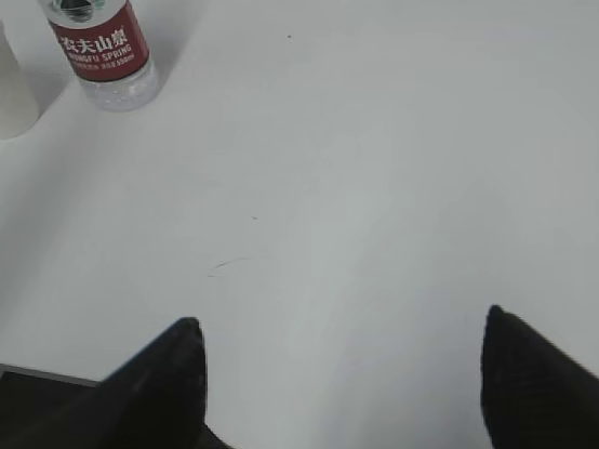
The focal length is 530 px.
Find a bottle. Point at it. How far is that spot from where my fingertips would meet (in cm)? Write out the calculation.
Where the fingertips would meet: pixel (343, 351), depth ≈ 12.1 cm
Bottle: pixel (103, 49), depth ≈ 41.6 cm
Forward = object depth - fingertip depth = 41.6 - 12.1 = 29.5 cm
Right of the fingertips ≈ -18.9 cm
Down from the fingertips ≈ -17.4 cm
Distance = sqrt(forward^2 + right^2 + down^2) = sqrt(29.5^2 + (-18.9)^2 + (-17.4)^2) = 39.1 cm
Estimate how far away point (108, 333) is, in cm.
35.3
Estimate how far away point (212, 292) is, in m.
0.370
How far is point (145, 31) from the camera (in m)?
0.537
